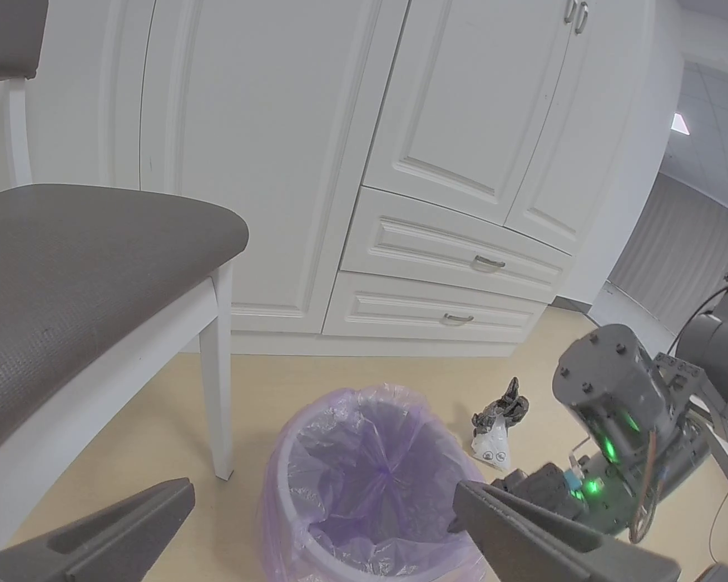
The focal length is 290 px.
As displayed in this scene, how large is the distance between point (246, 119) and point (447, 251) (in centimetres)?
50.8

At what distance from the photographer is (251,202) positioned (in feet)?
1.65

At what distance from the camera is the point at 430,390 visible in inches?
30.53

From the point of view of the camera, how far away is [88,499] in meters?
0.25

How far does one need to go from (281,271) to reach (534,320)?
0.92 m

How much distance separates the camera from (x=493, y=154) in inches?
24.09

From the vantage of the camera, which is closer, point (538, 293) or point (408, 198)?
point (408, 198)

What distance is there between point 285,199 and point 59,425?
1.633 ft

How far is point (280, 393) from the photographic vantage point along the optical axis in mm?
607

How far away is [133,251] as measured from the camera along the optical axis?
0.13m

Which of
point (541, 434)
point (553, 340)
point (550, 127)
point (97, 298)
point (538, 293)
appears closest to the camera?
point (97, 298)

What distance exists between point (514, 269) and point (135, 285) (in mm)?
881

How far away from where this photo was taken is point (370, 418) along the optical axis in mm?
345

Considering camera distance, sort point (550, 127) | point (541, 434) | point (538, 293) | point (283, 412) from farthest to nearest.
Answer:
point (538, 293)
point (541, 434)
point (550, 127)
point (283, 412)

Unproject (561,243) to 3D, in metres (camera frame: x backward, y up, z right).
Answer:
(-0.829, 0.166, 0.616)

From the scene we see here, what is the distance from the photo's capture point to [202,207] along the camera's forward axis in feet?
0.72

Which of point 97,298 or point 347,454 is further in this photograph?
point 347,454

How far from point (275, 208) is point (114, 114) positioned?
1.086 ft

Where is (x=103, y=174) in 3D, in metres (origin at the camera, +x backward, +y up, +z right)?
(-0.369, 0.227, -0.434)

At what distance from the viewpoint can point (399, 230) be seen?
0.63 meters

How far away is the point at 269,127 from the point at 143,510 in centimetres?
53.3

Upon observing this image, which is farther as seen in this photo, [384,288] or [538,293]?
[538,293]

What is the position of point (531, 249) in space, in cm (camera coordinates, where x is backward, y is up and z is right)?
(-79.4, 13.0, 48.4)
